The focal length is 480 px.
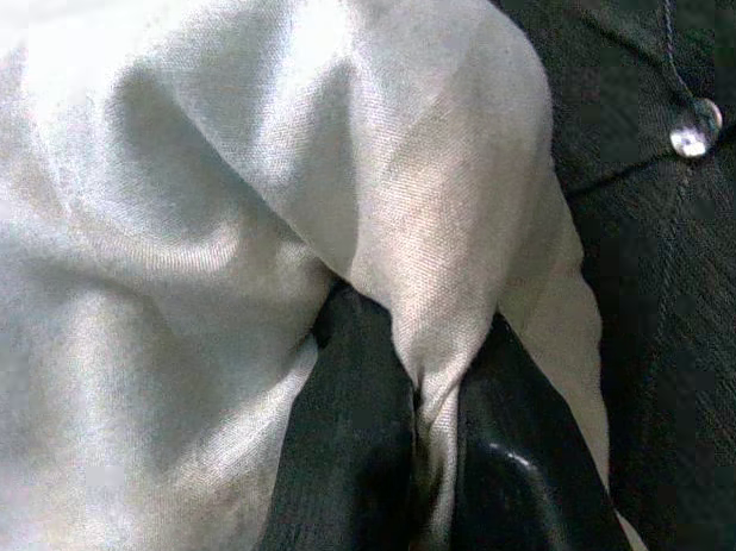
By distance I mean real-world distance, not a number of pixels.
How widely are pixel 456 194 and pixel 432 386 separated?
2.5 cm

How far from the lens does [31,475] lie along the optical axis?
78mm

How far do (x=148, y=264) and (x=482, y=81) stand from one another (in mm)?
54

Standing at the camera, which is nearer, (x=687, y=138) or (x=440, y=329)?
(x=440, y=329)

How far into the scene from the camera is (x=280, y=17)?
63 mm

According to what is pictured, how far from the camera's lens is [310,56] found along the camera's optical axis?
2.46 inches

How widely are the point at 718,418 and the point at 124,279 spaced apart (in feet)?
0.59

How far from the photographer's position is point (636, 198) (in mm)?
180

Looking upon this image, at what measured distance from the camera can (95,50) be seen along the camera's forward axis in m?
0.07

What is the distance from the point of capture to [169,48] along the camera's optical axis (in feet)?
0.20

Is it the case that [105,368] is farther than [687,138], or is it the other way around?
[687,138]

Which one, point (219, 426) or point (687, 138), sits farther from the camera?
point (687, 138)

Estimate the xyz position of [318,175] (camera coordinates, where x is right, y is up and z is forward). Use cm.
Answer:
(-0.7, 1.4, 6.7)

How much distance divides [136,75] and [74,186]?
0.02 m

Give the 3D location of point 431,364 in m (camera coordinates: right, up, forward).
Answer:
(0.009, -0.012, 0.065)

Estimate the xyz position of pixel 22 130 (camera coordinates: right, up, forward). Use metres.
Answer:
(-0.052, 0.022, 0.074)

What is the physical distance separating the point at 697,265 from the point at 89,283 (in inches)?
6.87

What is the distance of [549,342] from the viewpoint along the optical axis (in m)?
0.11

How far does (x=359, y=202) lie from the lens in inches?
2.69

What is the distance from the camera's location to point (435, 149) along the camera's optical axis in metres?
0.06

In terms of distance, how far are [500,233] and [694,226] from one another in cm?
13.2
